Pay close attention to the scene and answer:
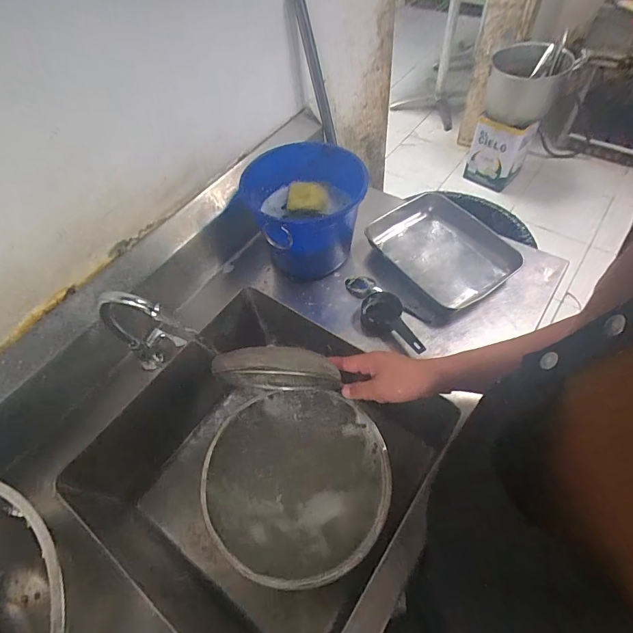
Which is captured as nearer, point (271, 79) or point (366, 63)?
point (271, 79)

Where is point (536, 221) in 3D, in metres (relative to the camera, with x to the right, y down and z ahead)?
(0.967, -0.416, 1.684)

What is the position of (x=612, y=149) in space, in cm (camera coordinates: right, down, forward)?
(133.9, -75.5, 172.9)

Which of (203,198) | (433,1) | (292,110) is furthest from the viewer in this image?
(433,1)

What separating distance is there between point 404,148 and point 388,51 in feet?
3.38

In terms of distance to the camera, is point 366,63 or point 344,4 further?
point 366,63

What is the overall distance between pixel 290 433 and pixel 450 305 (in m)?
0.36

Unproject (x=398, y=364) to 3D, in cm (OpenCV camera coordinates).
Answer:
(11.2, 6.6, 52.1)

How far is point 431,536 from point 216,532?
0.33 m

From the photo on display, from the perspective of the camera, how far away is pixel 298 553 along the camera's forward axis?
574mm

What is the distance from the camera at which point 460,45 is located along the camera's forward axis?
6.165 ft

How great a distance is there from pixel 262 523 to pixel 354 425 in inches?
8.48

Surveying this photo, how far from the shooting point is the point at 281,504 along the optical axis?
2.029ft

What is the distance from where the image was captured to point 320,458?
661mm

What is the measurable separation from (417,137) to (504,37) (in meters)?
0.53

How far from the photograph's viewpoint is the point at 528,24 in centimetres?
138.8

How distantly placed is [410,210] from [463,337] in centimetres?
27.2

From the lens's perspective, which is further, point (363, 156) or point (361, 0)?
point (363, 156)

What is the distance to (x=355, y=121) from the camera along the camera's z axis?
3.047 ft

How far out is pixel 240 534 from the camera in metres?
0.59

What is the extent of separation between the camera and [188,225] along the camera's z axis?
2.294 ft

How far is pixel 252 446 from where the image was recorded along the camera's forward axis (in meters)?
0.69

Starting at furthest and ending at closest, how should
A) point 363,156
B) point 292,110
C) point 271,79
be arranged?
point 363,156, point 292,110, point 271,79
